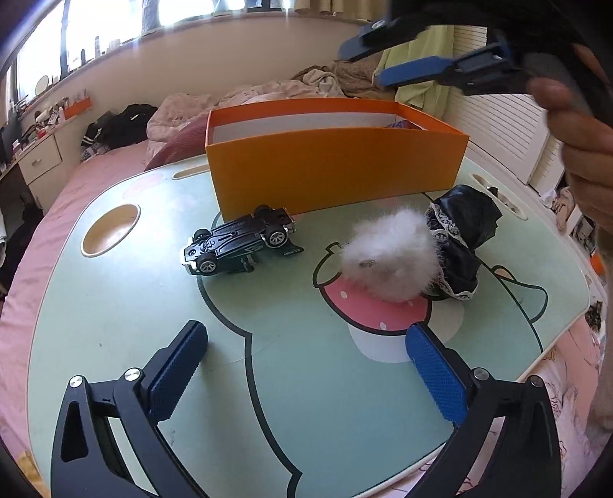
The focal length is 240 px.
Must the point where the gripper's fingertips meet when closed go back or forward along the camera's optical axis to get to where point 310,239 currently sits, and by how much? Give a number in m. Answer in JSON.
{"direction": "forward", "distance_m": 0.031}

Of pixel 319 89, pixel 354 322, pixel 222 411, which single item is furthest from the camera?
pixel 319 89

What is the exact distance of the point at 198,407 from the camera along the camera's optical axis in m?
0.086

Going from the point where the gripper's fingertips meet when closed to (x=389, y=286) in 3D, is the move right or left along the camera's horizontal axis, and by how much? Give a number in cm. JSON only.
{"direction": "right", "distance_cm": 4.2}

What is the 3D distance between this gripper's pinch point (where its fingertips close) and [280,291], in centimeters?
2.1

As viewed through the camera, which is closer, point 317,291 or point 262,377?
point 262,377

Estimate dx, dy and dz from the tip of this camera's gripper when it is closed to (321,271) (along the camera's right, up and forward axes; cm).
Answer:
(1.0, 2.6, 1.2)

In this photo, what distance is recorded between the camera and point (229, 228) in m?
0.133

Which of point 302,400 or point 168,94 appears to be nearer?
point 302,400

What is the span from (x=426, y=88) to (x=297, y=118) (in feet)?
3.016

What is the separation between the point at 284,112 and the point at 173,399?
26.7 centimetres

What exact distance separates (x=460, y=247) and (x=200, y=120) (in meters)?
0.364

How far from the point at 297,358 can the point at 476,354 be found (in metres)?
0.103

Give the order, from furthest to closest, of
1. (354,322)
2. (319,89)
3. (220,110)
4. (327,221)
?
1. (319,89)
2. (220,110)
3. (327,221)
4. (354,322)

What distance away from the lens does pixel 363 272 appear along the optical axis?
11.4cm

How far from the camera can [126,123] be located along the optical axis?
77.4 cm

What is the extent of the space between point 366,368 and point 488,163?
1036 millimetres

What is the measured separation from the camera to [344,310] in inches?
4.90

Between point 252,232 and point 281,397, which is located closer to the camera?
point 281,397

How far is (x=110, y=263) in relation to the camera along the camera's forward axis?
0.472 feet

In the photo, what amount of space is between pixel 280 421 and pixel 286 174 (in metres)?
0.142

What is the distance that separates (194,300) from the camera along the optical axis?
126 mm

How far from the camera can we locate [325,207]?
18.3cm

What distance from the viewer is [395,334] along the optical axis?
11.4 cm

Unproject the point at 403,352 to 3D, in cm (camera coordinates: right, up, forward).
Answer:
(5.0, -4.9, 10.7)

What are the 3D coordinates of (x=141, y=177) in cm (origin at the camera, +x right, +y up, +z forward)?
(-21.9, 10.6, 24.5)

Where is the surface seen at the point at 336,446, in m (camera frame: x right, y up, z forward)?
(0.013, -0.082, 0.076)
